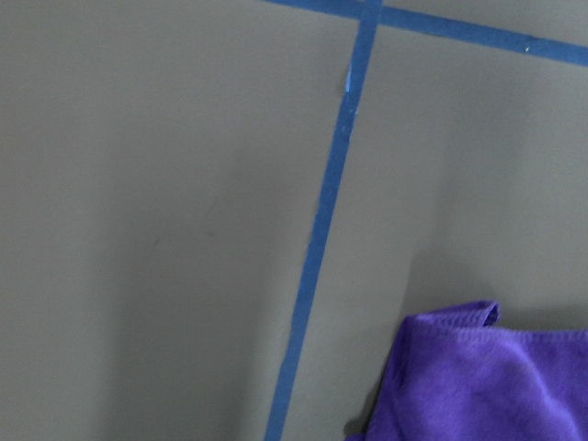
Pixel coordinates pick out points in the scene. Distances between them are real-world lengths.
Input: Judging from the image, how far is the spot at (293, 141) from the spot at (118, 309)? Roughly is fine. Tell me briefly.
Output: Somewhere around 6 in.
Input: Tell me the distance from the viewpoint to the spot at (135, 97). Roughly is fine. Answer in a sentence.
Output: I'd estimate 10 in.
Input: Tell me how far it is between the spot at (131, 125) and the spot at (203, 241). Roughly is fine. Tell me briefly.
Output: Just about 3 in.
Input: Estimate the real-world distance between the spot at (340, 103) and the spot at (559, 224). Roughly is fine. Tell me briefly.
Output: Approximately 6 in.
Input: Depth of the spot at (293, 141) from the viewer? Roughly is fine. Tell me briefly.
Output: Estimated at 10 in.
Input: Let me know the depth of the spot at (203, 241). Roughly is fine. Answer in a sentence.
Output: It's 10 in away.
Input: Could you estimate how far the spot at (559, 224) is from the camera? Roughly is fine. Answer in a sentence.
Output: It's 9 in away.
